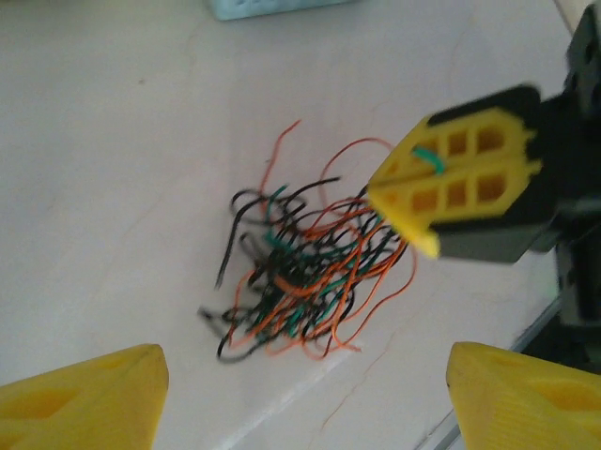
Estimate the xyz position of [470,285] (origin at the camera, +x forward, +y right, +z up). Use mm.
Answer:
(348, 160, -58)

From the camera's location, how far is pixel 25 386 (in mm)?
71

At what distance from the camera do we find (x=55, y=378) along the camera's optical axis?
7.4 cm

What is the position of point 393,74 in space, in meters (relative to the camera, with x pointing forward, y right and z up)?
(0.361, 0.091, 0.148)

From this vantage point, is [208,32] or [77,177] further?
[208,32]

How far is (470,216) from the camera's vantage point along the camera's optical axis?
0.128 m

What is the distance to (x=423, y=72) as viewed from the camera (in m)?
0.380

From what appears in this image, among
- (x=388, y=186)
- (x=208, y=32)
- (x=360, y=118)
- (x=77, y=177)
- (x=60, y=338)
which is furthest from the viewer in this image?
(x=360, y=118)

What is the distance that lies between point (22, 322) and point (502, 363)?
0.234m

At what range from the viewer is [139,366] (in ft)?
0.265

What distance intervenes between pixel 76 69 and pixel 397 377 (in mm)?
323

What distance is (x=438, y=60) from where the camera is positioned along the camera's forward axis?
1.293 feet

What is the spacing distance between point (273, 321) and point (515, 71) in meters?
0.432

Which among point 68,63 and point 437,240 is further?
point 68,63

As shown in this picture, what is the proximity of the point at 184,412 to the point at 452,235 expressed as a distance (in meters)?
0.194

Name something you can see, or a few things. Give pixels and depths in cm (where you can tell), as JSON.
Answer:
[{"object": "bench", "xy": [113, 141], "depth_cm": 24.1}, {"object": "cables", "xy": [300, 272]}]

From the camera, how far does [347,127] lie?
0.324 m

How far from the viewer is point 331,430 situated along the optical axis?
0.264 meters
